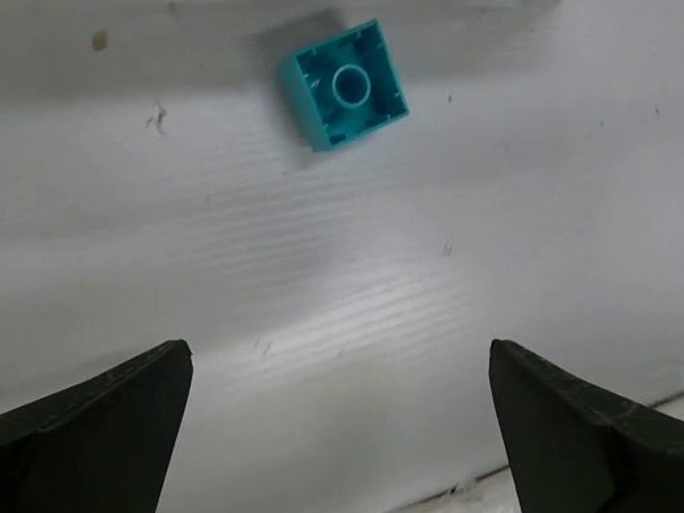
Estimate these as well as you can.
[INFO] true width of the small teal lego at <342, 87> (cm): 3.6
